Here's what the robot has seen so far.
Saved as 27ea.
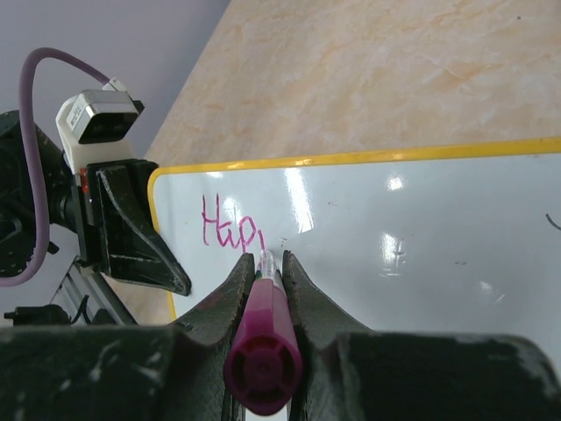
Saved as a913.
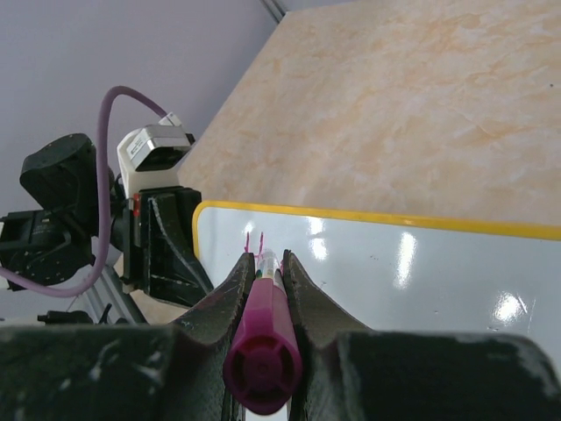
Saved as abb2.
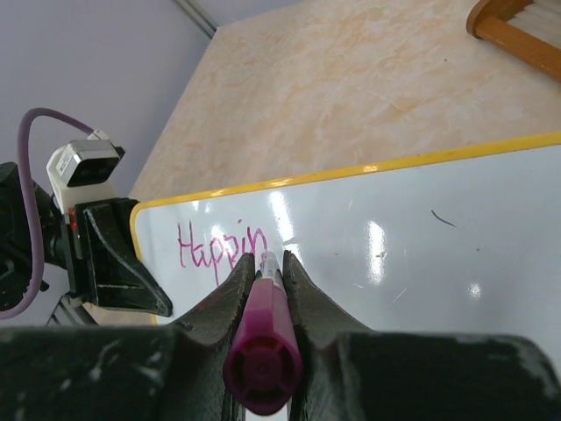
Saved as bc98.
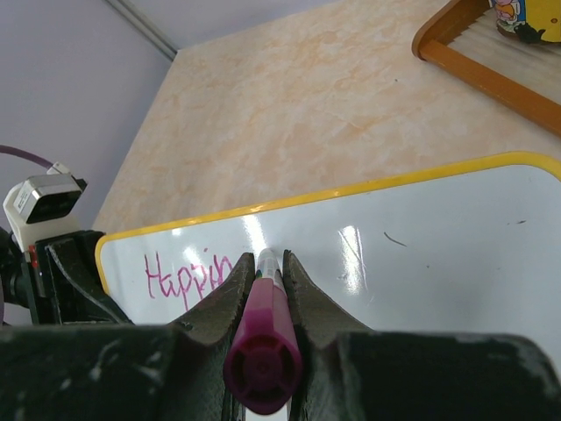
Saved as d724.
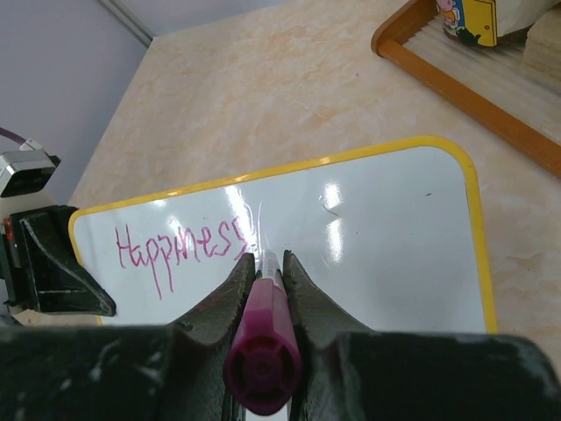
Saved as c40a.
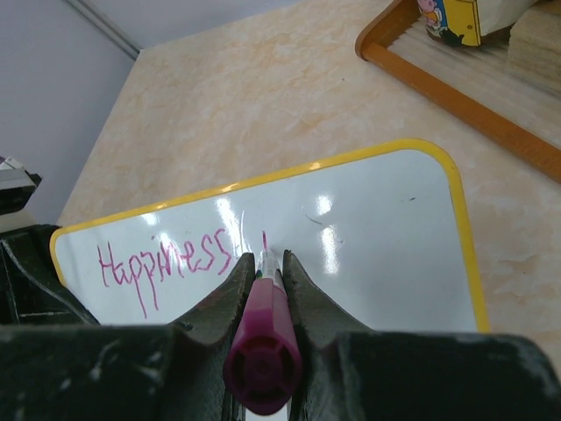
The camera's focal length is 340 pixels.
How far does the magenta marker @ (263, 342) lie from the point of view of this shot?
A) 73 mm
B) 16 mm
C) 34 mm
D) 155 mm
A
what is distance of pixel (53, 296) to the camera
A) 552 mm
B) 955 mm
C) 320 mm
C
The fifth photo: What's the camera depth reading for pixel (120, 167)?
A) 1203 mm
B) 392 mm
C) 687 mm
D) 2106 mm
C
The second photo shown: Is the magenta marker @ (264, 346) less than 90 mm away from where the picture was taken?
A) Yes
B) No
A
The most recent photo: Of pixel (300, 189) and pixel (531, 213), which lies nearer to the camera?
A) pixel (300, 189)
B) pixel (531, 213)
A
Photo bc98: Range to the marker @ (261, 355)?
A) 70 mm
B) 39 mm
A
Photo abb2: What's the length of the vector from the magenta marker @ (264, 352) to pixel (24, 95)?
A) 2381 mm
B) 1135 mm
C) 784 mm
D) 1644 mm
C
